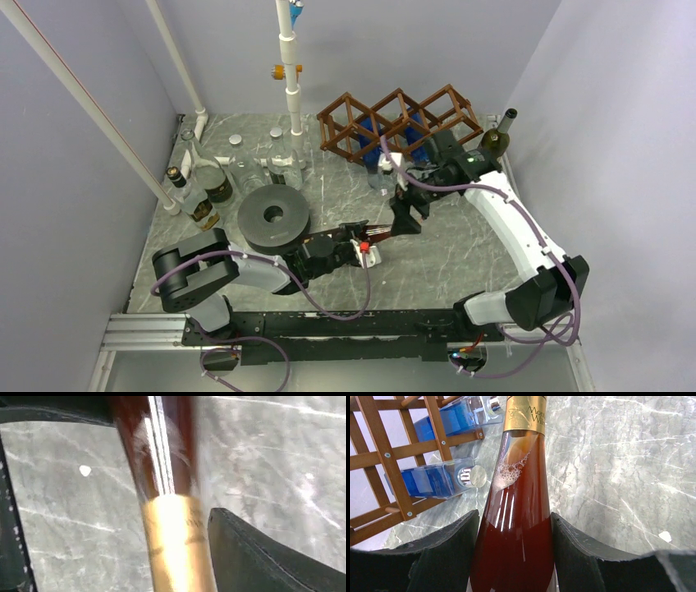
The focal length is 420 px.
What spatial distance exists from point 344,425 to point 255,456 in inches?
2.68

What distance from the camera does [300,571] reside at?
0.093 meters

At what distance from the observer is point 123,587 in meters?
0.375

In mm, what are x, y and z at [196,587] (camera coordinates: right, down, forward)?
(10, 41, 193)

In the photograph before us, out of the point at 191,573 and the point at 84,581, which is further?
the point at 84,581

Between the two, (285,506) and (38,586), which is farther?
(38,586)

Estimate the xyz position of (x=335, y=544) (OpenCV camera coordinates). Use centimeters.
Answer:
(12.4, 3.8, 34.7)

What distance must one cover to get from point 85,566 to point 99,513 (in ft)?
0.169

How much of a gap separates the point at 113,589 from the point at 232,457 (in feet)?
0.511

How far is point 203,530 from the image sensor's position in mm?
200

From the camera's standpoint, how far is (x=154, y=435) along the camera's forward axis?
203mm

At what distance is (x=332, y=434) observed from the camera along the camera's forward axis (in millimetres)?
333

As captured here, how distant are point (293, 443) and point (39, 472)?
0.707 feet

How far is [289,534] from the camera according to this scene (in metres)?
0.350

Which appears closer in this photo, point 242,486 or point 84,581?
point 242,486

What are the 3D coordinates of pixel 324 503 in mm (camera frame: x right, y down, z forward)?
(115, 7, 343)

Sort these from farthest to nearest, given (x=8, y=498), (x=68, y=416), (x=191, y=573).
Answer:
(x=8, y=498) → (x=68, y=416) → (x=191, y=573)

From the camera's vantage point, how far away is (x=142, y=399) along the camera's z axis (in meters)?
0.205

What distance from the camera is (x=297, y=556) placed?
0.103 m

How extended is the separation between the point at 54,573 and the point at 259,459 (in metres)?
0.207

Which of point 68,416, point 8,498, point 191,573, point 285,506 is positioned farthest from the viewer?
point 8,498

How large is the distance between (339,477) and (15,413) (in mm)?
246

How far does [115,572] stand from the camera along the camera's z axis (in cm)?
37.3
